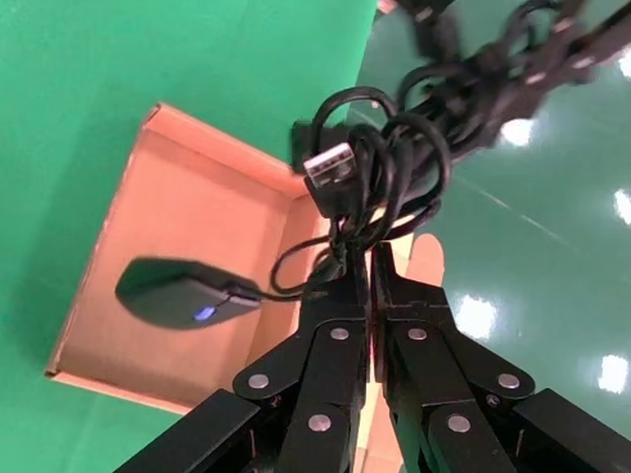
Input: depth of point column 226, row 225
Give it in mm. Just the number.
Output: 537
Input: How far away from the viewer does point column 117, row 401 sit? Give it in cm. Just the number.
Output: 46.6
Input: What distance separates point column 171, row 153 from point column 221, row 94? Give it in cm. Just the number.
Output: 8.5
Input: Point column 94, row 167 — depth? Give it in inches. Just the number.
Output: 19.1
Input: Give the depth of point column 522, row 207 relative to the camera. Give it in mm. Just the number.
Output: 801
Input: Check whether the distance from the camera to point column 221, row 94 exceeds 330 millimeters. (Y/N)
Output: Y.
